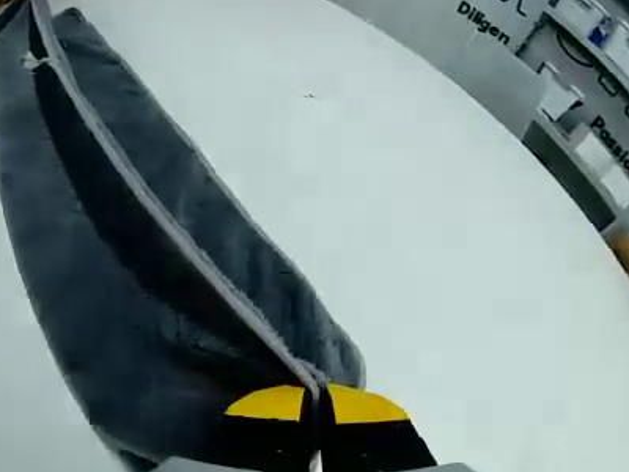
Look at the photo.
What is the distance between the camera and pixel (74, 145) in mm? 216 mm
Next, the distance between pixel (54, 361) and pixel (367, 335). Give it in mm. 229 mm
How far away from the viewer does pixel (371, 172) sit in mm? 374 mm
